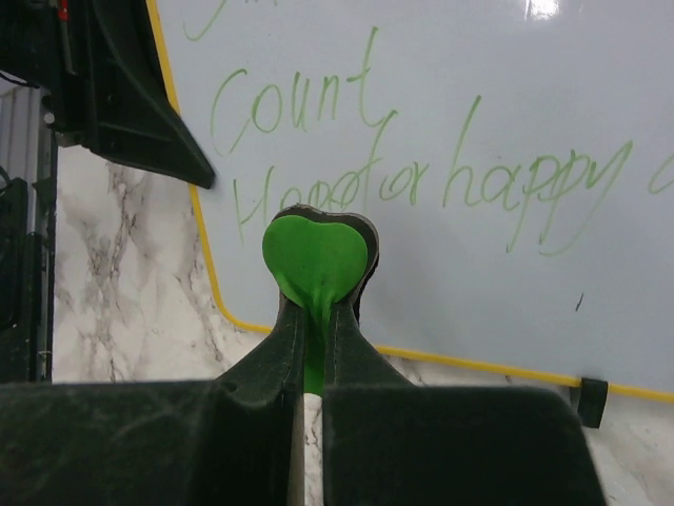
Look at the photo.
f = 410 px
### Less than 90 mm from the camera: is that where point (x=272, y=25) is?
No

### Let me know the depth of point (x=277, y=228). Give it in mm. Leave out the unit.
128

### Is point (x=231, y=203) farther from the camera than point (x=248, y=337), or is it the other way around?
point (x=248, y=337)

